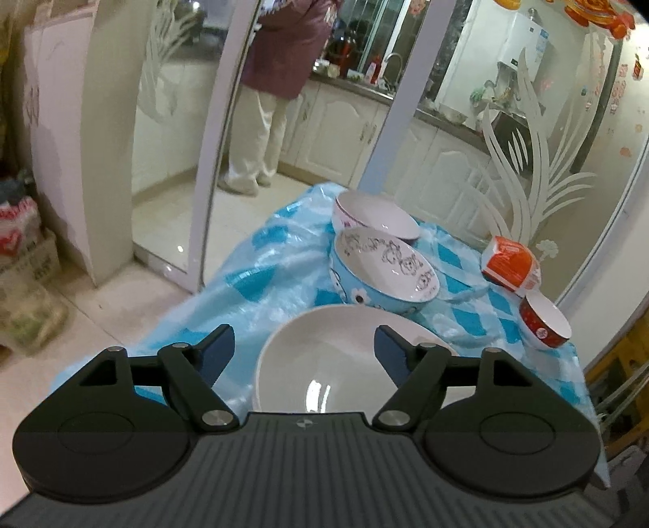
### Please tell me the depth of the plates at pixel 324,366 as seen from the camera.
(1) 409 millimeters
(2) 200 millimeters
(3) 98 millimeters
2

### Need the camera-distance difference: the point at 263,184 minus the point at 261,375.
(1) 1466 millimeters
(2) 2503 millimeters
1

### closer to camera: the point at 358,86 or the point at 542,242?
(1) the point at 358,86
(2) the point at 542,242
2

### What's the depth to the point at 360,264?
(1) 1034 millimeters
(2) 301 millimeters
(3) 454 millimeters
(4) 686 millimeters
2

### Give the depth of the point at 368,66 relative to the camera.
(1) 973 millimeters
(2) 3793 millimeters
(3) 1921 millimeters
3

